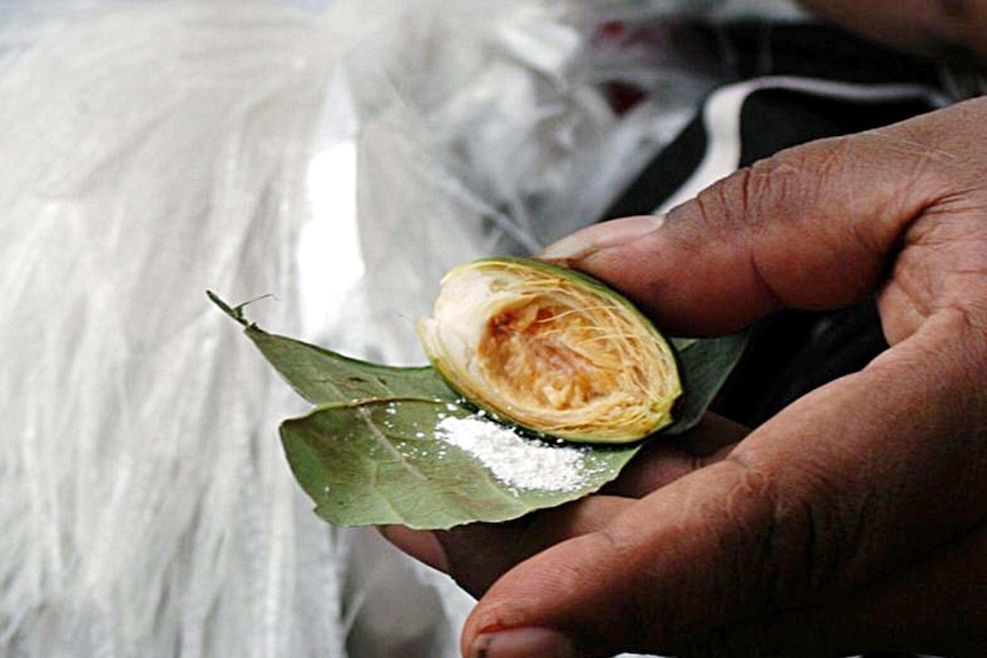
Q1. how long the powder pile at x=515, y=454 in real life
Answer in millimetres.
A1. 25 mm.

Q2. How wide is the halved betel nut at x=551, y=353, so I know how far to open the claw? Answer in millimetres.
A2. 28 mm.

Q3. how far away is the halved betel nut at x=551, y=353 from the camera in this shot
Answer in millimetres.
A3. 349 mm.

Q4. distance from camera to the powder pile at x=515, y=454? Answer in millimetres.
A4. 325 mm.

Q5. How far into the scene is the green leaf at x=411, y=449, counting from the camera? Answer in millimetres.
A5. 324 mm.

